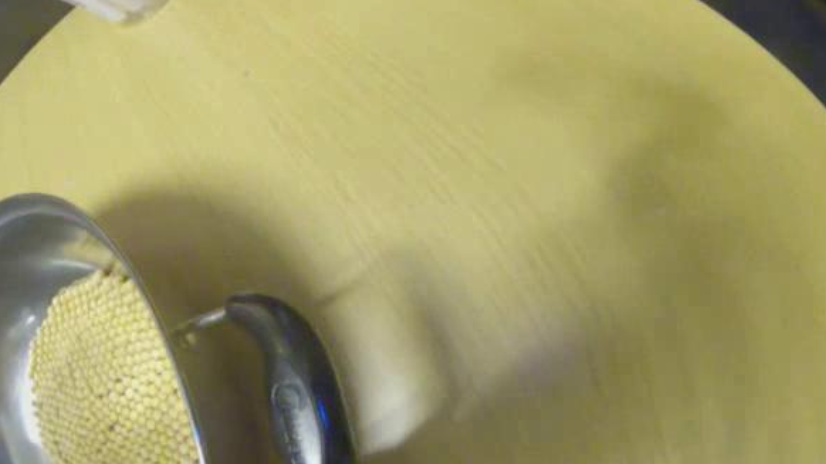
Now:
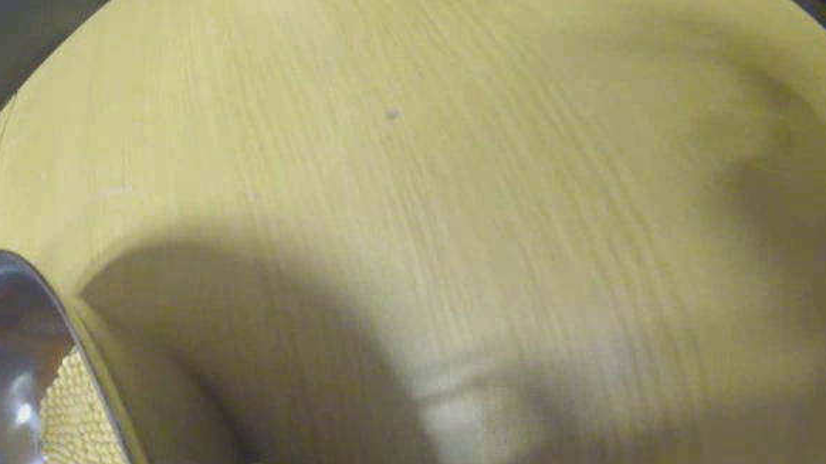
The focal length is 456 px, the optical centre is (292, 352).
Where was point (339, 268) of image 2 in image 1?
[250, 176]
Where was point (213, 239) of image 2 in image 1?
[158, 193]
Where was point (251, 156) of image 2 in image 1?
[174, 136]
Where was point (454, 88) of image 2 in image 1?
[296, 61]
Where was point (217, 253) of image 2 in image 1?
[163, 200]
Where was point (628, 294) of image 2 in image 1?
[431, 127]
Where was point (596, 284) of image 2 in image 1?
[410, 128]
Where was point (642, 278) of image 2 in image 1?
[437, 117]
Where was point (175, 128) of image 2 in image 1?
[111, 138]
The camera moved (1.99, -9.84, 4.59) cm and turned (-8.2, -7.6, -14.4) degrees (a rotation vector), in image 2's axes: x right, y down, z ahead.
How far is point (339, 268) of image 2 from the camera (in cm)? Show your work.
Same point in image 1: (250, 176)
Lens distortion: too large to triangulate
Depth ~ 15.4 cm
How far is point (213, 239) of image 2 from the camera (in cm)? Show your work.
Same point in image 1: (158, 193)
Lens distortion: too large to triangulate
Depth ~ 18.9 cm
